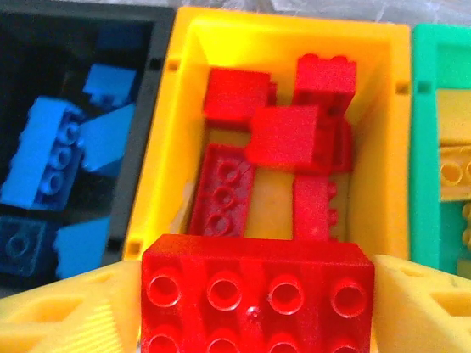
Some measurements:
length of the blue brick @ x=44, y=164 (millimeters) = 65
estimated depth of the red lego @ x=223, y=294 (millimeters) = 85
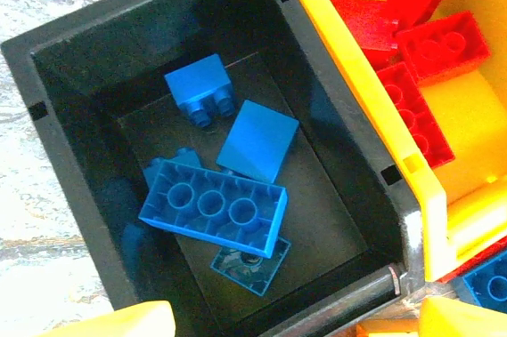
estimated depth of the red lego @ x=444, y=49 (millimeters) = 205
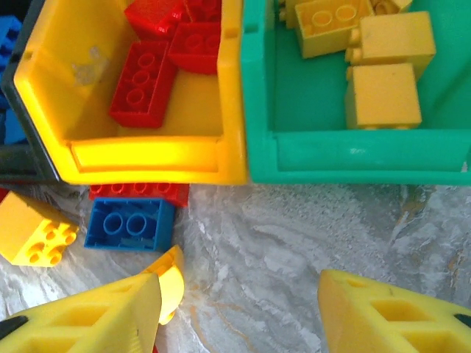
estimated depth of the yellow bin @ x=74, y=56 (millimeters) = 179
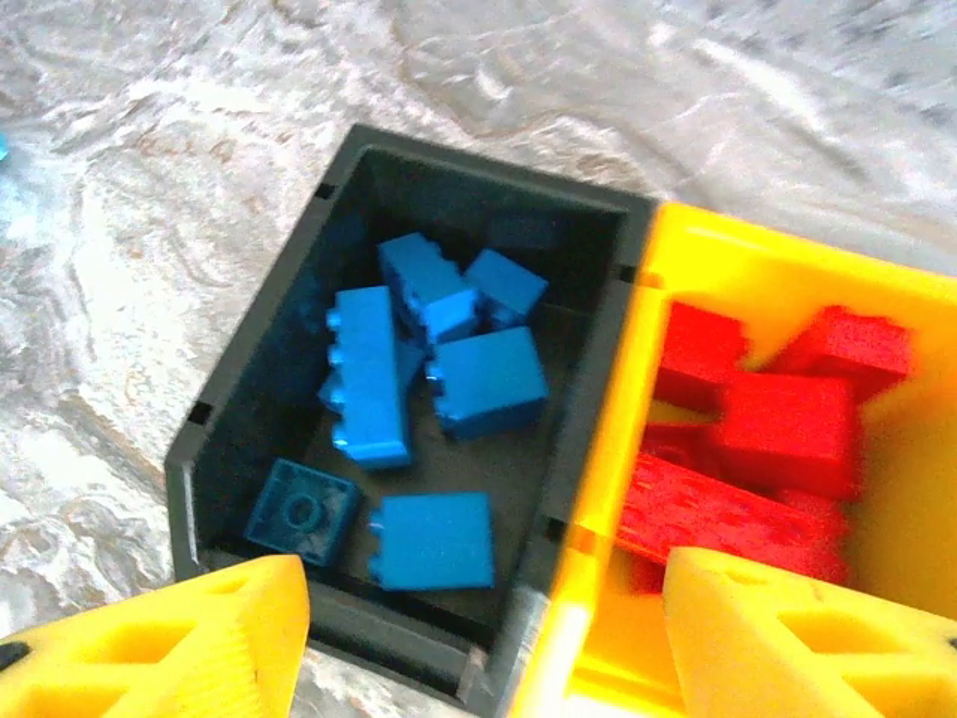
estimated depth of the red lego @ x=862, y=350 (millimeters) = 200
